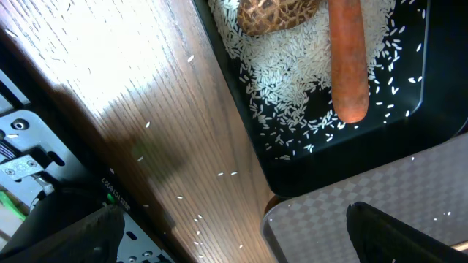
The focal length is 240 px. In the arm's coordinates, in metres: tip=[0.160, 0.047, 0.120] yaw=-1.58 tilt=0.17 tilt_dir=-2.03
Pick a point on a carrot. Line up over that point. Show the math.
Carrot: pixel (349, 90)
Going straight down, the gripper lands at: (211, 94)
Error right in the image ≈ 0.109 m
Error up in the image ≈ 0.011 m
Image right, in the arm's axes = (cos(yaw), sin(yaw)) = (cos(-1.58), sin(-1.58)) = (-0.009, -1.000)
Image up, in the arm's axes = (-sin(yaw), cos(yaw)) = (1.000, -0.009)
Move = error right × image right + error up × image up = 0.109 × (-0.009, -1.000) + 0.011 × (1.000, -0.009) = (0.010, -0.109) m
Target = tip + move = (0.160, 0.047) + (0.010, -0.109) = (0.170, -0.062) m
Distance to move = √(0.010² + (-0.109)²) = 0.109 m
Already lined up (within 0.02 m)? 0.109 ≥ 0.02, so no
